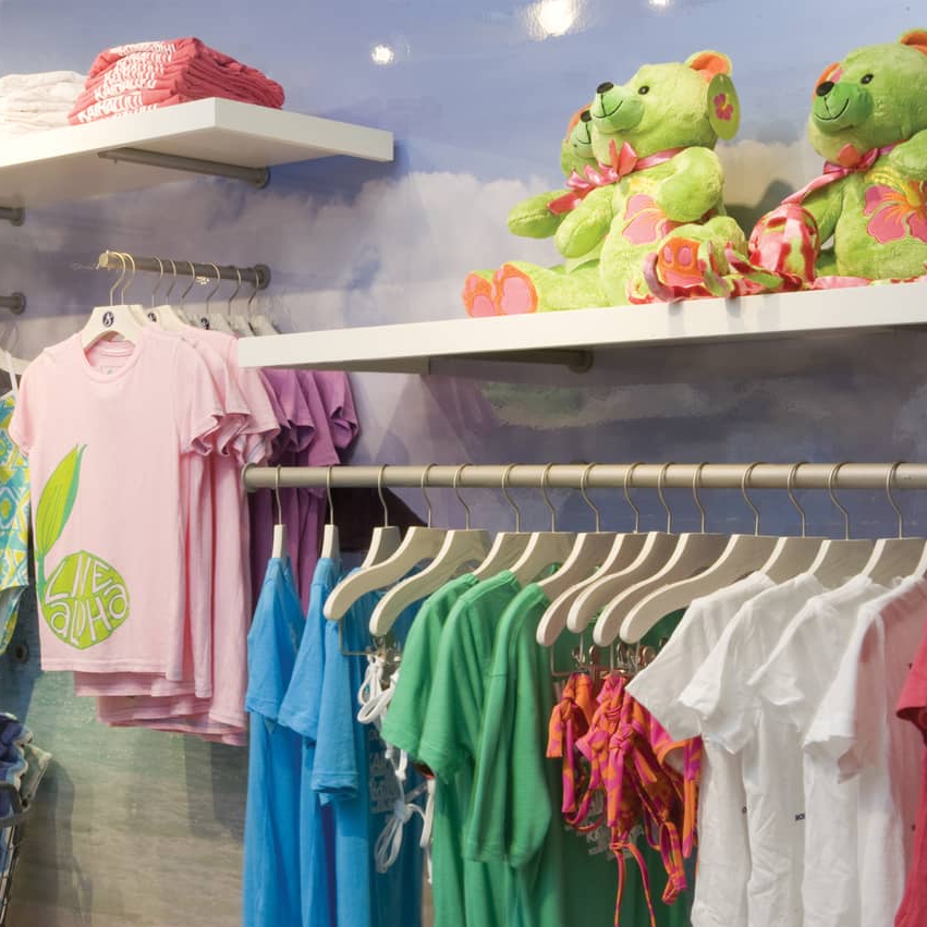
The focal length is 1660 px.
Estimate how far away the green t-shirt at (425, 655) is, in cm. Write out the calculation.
Endpoints: (460, 576), (399, 750)
Actual span ~ 25.0 cm
Apparent span = sqrt((460 - 399)**2 + (750 - 576)**2) = 184 px
Depth = focal length * actual span / apparent span = 1660 * 25.0 / 184 = 225.5 cm
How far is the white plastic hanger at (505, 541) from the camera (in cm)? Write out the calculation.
Endpoints: (513, 465), (486, 579)
Actual span ~ 17.1 cm
Apparent span = sqrt((513 - 486)**2 + (579 - 465)**2) = 117 px
Depth = focal length * actual span / apparent span = 1660 * 17.1 / 117 = 242.6 cm
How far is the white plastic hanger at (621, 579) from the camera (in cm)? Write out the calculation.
Endpoints: (646, 465), (579, 633)
Actual span ~ 24.5 cm
Apparent span = sqrt((646 - 579)**2 + (633 - 465)**2) = 181 px
Depth = focal length * actual span / apparent span = 1660 * 24.5 / 181 = 224.7 cm
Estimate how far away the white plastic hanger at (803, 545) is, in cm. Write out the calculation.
Endpoints: (803, 465), (772, 580)
Actual span ~ 15.3 cm
Apparent span = sqrt((803 - 772)**2 + (580 - 465)**2) = 119 px
Depth = focal length * actual span / apparent span = 1660 * 15.3 / 119 = 213.4 cm
